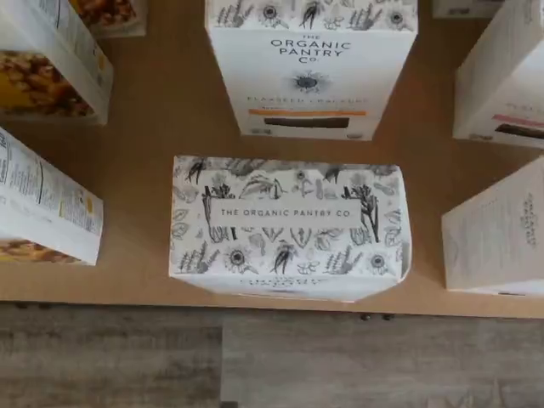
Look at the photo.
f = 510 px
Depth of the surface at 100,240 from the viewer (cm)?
44.7cm
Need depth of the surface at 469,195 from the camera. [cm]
45.3cm
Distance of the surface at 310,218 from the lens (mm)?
259mm
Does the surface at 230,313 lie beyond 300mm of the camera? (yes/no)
Yes
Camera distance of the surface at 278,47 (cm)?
31.0cm
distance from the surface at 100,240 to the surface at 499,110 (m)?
0.342m
